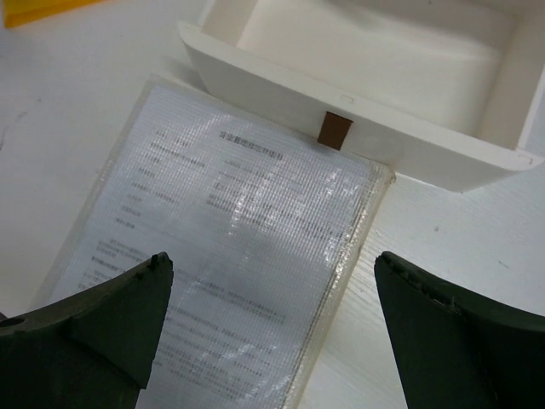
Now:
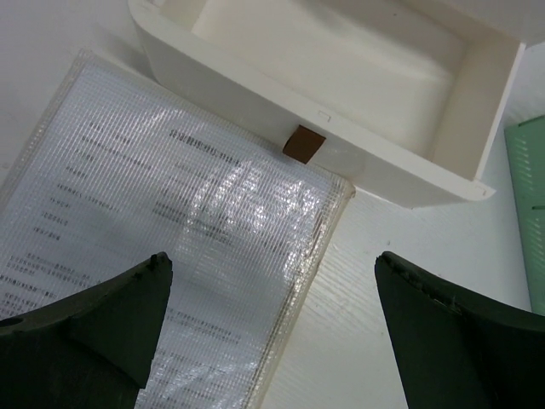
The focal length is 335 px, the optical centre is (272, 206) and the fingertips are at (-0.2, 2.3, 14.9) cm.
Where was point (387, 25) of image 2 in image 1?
[420, 13]
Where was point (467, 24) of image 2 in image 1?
out of view
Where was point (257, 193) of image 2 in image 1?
[298, 183]
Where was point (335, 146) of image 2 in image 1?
[365, 130]
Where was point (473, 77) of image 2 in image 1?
[521, 48]
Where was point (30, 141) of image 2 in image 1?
[113, 150]
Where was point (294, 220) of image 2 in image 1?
[334, 206]
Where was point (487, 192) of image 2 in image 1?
[534, 160]
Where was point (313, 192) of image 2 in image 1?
[352, 179]
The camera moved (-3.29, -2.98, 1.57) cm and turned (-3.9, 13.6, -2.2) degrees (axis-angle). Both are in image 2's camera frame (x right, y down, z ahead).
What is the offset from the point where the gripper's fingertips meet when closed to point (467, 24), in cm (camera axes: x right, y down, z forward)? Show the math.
In image 1: out of view, so can't triangulate
Estimated depth ≈ 26.3 cm
Right of the camera ≈ 15.6 cm
Down from the camera ≈ -14.6 cm
From the fingertips = (right, down, depth) − fingertips = (15.6, -14.6, 26.3) − (-0.2, 2.3, 14.9) = (15.8, -16.9, 11.4) cm
Between the fingers? no
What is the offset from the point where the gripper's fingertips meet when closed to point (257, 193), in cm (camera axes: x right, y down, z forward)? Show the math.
In image 1: (298, 183)
Lens distortion: small
Without the rotation = (298, 183) rotated by (3.9, -13.6, 2.2) degrees = (219, 159)
Disparity in x = 219 − 257 = -38 px
Pixels from centre = 219 − 272 = -53 px
Depth = (focal length × move right − pixels from centre × move ahead) / disparity = (335 × (-3.29) − (-53) × 1.57) / (-38) = (-1102.15 − (-83.21)) / (-38) = -1018.94 / (-38) = 26.8 cm
Right of the camera = (x − centre x) × depth / focal length = (257 − 272) × 26.8 / 335 = -1.2 cm
Down from the camera = (y − centre y) × depth / focal length = (193 − 206) × 26.8 / 335 = -1.0 cm
From the fingertips = (right, down, depth) − fingertips = (-1.2, -1.0, 26.8) − (-0.2, 2.3, 14.9) = (-1.0, -3.3, 11.9) cm
Between the fingers? no
